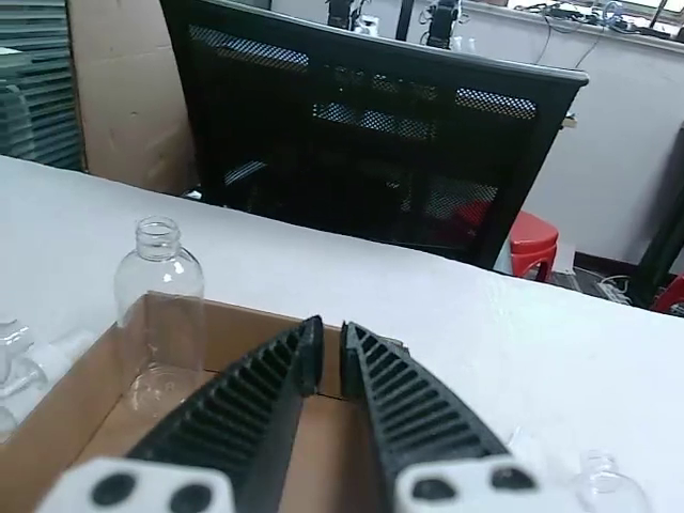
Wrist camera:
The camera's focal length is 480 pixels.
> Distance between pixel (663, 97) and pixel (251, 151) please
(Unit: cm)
~181.9 cm
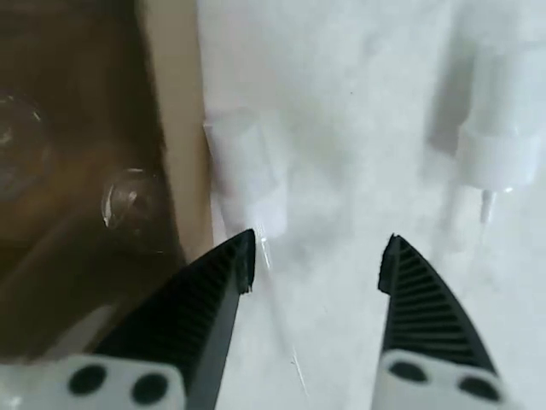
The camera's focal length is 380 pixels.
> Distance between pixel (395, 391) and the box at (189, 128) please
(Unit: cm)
~10.1 cm
